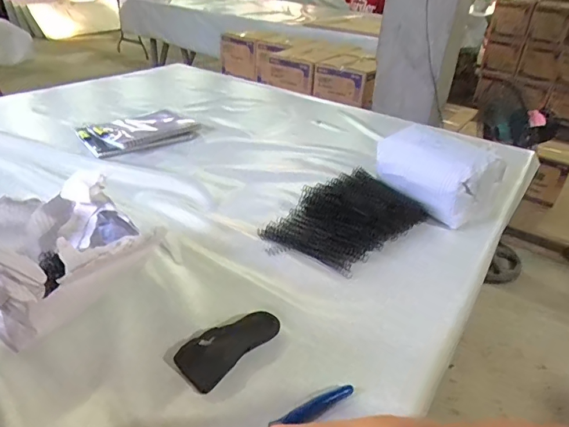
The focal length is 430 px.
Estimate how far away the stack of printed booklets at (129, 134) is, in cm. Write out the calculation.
Endpoints: (84, 145), (199, 123)
Actual size: about 26.6 cm
Size in the image = sqrt((199 - 84)^2 + (145 - 123)^2) = 117 px
Depth = focal length * actual size / size in the image = 430 * 26.6 / 117 = 97.8 cm
